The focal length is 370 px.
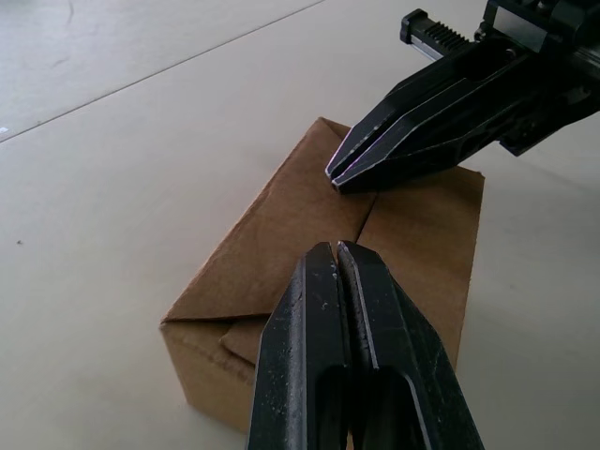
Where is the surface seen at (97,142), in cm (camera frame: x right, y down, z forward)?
(-11.9, -4.8, 21.5)

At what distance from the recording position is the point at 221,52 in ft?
0.971

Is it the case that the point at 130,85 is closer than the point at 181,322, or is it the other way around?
the point at 181,322

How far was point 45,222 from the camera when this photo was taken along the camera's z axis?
0.556 feet

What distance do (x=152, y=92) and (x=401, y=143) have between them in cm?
20.5

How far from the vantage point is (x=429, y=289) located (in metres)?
0.109

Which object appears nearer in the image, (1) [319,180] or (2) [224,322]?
(2) [224,322]

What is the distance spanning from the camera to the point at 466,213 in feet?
0.424

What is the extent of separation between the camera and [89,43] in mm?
289

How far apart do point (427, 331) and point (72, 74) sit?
294 millimetres

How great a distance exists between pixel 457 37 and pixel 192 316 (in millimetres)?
150

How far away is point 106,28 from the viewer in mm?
307

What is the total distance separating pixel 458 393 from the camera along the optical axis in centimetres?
5.6

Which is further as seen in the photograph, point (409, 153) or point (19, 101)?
point (19, 101)

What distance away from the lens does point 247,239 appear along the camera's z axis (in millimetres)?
108

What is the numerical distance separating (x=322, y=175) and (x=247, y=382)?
2.82 inches

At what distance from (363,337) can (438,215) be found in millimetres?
78

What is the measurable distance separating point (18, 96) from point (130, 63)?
3.04 inches

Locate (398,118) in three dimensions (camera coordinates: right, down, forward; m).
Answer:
(0.031, -0.033, 0.117)

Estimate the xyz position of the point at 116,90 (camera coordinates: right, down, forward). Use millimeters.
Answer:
(-126, -91, 252)

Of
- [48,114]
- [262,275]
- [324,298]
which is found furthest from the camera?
[48,114]

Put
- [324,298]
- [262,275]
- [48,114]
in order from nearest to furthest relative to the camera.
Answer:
[324,298]
[262,275]
[48,114]

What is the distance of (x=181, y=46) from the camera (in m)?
0.298
